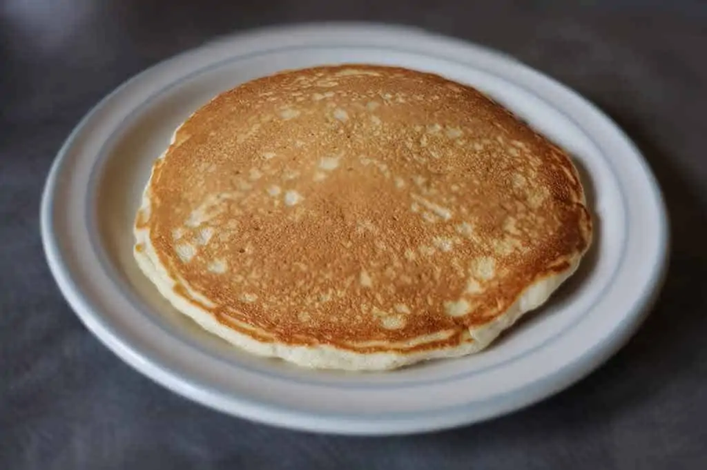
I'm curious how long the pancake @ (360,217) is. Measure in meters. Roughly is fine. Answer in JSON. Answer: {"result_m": 0.17}
